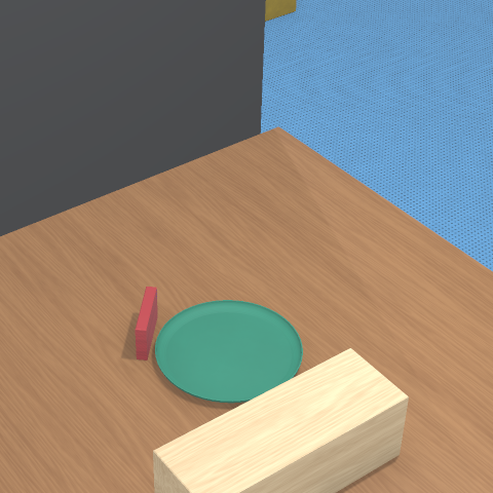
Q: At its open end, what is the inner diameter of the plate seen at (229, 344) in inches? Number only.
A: 6
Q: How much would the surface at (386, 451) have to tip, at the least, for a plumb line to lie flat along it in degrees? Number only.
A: 0
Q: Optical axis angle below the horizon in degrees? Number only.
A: 38
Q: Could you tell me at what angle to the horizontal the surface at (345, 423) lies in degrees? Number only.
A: 1
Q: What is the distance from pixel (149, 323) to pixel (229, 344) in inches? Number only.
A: 3
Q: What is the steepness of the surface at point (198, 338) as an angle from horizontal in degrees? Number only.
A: 0
